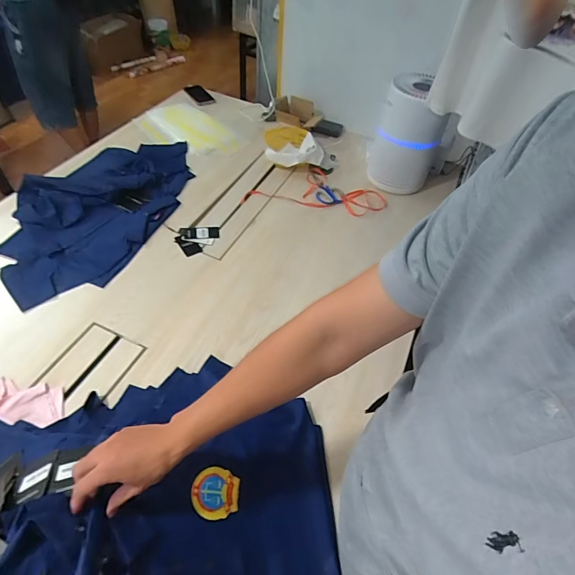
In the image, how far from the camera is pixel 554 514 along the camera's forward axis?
0.210 m

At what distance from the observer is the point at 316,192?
1.196 metres

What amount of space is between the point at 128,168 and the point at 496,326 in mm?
1204

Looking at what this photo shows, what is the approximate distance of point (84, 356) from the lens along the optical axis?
0.793m

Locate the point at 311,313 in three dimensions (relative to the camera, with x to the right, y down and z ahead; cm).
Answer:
(2.8, 2.9, 42.0)

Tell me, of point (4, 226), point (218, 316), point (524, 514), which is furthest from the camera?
point (4, 226)

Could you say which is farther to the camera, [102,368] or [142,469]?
[102,368]

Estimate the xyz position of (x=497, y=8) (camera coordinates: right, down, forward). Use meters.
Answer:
(0.431, -0.572, 0.765)

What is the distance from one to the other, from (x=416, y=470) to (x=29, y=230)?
109.6 cm

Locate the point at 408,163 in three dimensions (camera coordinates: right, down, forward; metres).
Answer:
(0.404, -0.413, 1.245)

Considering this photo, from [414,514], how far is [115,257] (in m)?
0.913

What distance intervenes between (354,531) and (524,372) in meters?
0.368

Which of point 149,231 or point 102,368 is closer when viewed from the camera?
point 102,368

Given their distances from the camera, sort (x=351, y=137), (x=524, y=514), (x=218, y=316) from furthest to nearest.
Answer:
(x=351, y=137) > (x=218, y=316) > (x=524, y=514)

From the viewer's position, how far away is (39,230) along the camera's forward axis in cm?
99.8

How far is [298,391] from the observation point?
44.0cm

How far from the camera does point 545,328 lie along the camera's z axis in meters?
0.230

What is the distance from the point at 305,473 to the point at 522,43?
0.947 meters

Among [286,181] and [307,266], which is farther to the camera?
[286,181]

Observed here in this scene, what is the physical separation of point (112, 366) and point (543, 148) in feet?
2.623

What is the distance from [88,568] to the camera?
43.8cm

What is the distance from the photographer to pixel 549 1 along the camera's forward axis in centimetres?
70.1

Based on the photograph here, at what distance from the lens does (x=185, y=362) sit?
79.7cm
